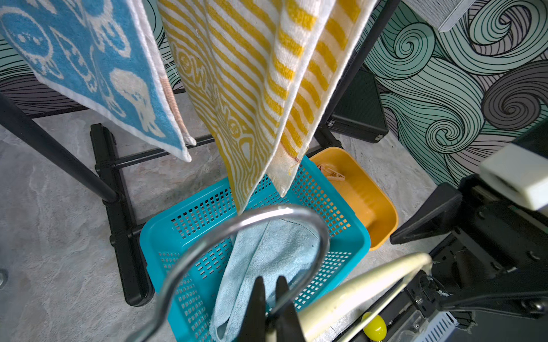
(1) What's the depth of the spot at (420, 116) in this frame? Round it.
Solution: Estimated at 67 cm.
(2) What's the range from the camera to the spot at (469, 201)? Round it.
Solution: The depth is 20 cm.
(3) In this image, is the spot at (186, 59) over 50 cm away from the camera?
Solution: no
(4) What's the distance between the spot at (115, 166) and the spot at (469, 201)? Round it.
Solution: Looks like 59 cm.
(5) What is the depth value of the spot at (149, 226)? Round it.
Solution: It's 31 cm away.
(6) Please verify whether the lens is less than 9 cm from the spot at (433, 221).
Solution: no
